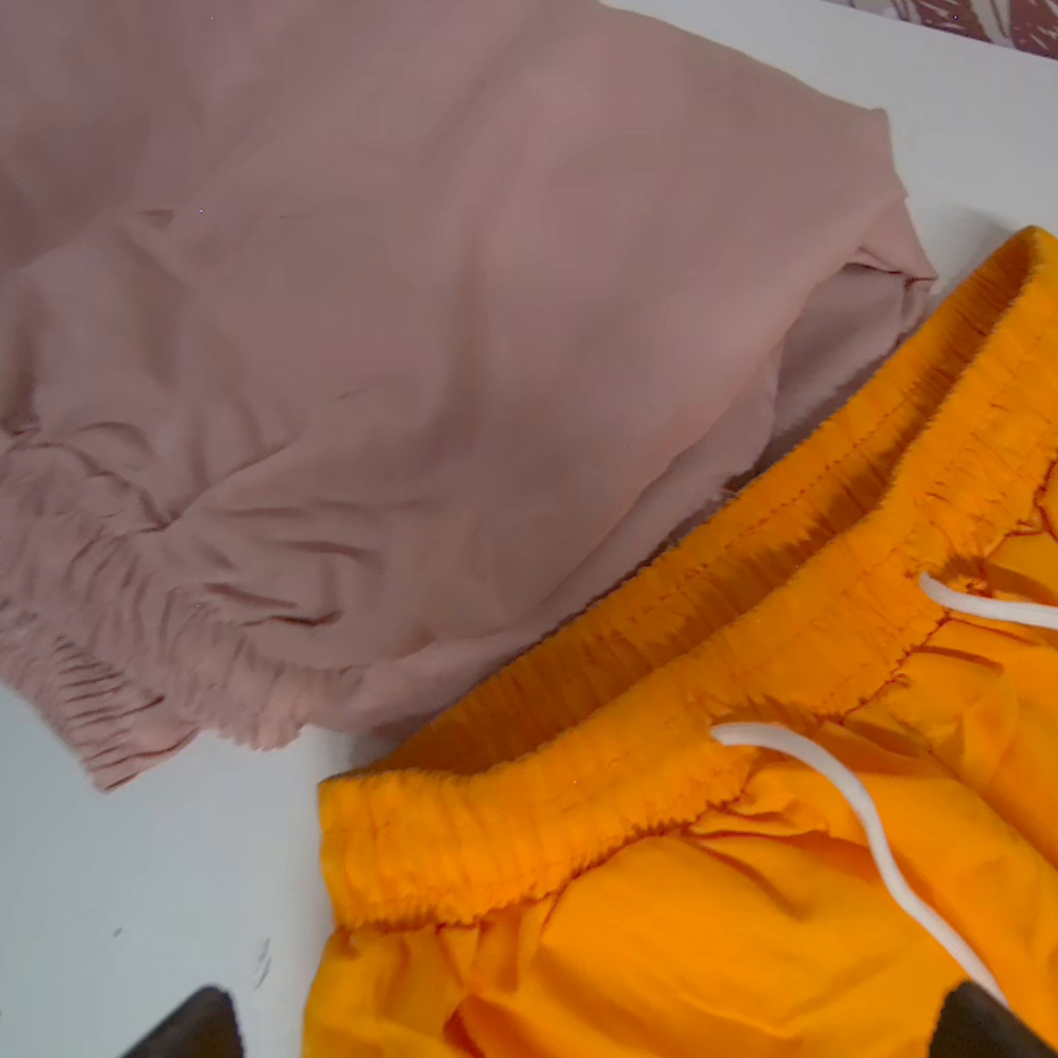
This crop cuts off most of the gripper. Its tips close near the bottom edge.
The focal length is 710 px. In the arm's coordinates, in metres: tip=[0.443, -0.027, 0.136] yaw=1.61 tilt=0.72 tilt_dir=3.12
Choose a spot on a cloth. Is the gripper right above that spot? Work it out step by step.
Cloth: at (633, 987)
Going straight down, the gripper lands at: (557, 919)
Error right in the picture ≈ 0.019 m
Error up in the picture ≈ -0.017 m
Picture right, in the arm's axes = (cos(yaw), sin(yaw)) = (cos(1.61), sin(1.61)) = (-0.039, 0.999)
Picture up, in the arm's axes = (-sin(yaw), cos(yaw)) = (-0.999, -0.039)
Move = error right · picture right + error up · picture up = 0.019 · (-0.039, 0.999) + (-0.017) · (-0.999, -0.039) = (0.016, 0.020) m
New position = tip + move = (0.443, -0.027) + (0.016, 0.020) = (0.459, -0.007) m
Length of the move = √(0.016² + 0.020²) = 0.026 m
Lined up (within 0.02 m)? 0.026 ≥ 0.02, so no
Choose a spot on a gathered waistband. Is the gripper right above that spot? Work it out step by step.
Gathered waistband: at (772, 619)
Going straight down, the gripper lands at: (557, 919)
Error right in the picture ≈ 0.062 m
Error up in the picture ≈ 0.075 m
Picture right, in the arm's axes = (cos(yaw), sin(yaw)) = (cos(1.61), sin(1.61)) = (-0.039, 0.999)
Picture up, in the arm's axes = (-sin(yaw), cos(yaw)) = (-0.999, -0.039)
Move = error right · picture right + error up · picture up = 0.062 · (-0.039, 0.999) + 0.075 · (-0.999, -0.039) = (-0.077, 0.059) m
New position = tip + move = (0.443, -0.027) + (-0.077, 0.059) = (0.366, 0.032) m
Length of the move = √((-0.077)² + 0.059²) = 0.097 m
Lined up (within 0.02 m)? 0.097 ≥ 0.02, so no
